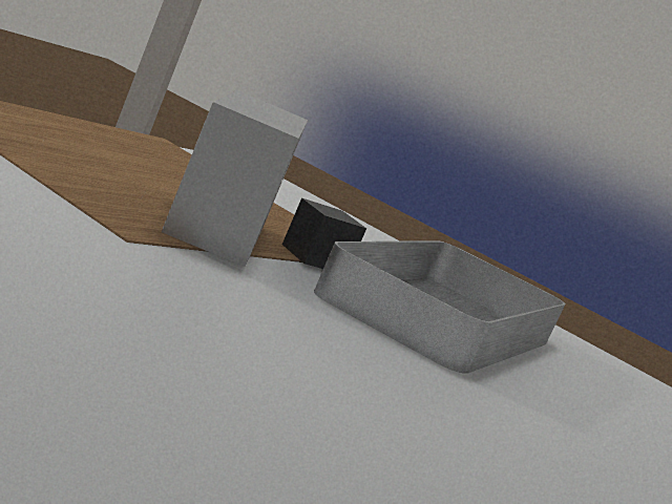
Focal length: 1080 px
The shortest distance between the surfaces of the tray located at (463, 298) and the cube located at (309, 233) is 0.013 meters.
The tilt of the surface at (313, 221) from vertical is 0 deg.
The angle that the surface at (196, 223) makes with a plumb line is 0 deg.
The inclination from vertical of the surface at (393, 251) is 0 deg.
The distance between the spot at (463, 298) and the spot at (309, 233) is 0.171 meters.
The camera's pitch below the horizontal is 11 deg.
